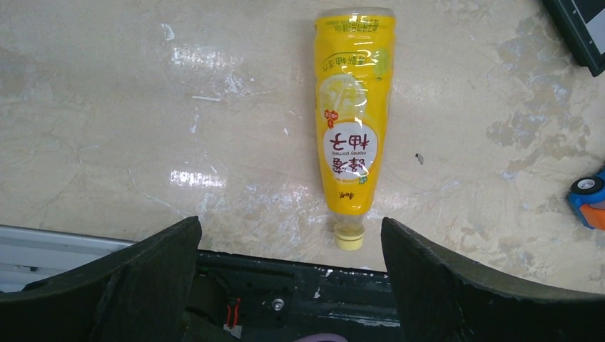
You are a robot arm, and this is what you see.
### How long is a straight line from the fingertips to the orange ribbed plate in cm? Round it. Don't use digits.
not visible

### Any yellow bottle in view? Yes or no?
yes

